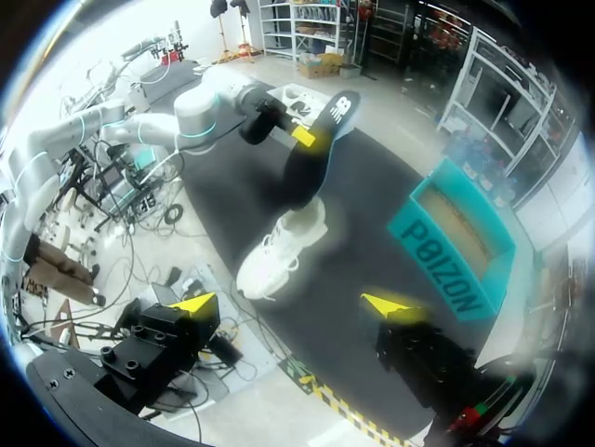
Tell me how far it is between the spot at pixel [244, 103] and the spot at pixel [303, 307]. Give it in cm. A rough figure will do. 48
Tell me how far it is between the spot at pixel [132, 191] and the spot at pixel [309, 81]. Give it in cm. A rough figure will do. 296
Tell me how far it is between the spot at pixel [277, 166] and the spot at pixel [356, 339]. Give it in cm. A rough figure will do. 57
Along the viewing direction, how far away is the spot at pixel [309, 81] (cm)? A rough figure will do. 257
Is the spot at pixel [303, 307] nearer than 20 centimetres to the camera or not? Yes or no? No.
